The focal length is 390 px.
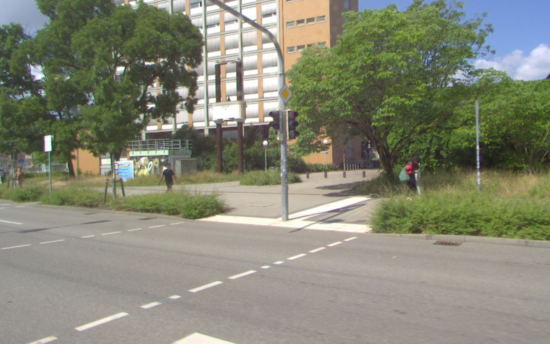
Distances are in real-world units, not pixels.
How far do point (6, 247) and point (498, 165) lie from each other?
19.5 meters

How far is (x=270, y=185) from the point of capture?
2563 centimetres

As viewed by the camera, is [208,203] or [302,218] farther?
[208,203]

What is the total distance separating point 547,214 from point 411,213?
108 inches

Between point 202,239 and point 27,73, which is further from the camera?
point 27,73

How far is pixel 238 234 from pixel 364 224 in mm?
3314

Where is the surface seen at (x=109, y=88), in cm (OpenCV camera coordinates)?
(-672, -331, 1674)

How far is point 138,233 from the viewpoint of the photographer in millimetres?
10454

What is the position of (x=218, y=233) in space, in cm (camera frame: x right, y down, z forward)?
(-139, 148, 997)

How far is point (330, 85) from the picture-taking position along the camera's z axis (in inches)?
574

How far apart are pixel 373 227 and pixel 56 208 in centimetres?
1516

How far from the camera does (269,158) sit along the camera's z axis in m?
42.4

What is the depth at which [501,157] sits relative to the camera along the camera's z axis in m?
21.1

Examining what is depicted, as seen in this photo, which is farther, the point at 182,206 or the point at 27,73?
the point at 27,73

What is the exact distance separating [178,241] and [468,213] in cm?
643

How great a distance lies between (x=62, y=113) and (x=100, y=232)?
40802 mm

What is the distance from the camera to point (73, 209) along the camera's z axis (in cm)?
1793

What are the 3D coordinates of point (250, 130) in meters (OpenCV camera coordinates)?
(-3.35, -5.66, 55.91)

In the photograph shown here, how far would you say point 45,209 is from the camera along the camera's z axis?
18.3 metres

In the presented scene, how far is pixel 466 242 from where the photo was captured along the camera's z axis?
771 centimetres

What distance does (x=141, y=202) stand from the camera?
15.2 meters

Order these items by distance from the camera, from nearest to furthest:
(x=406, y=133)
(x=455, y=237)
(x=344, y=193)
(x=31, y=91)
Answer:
(x=455, y=237)
(x=344, y=193)
(x=406, y=133)
(x=31, y=91)

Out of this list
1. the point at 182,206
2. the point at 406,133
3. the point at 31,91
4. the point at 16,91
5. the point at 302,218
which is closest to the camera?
the point at 302,218
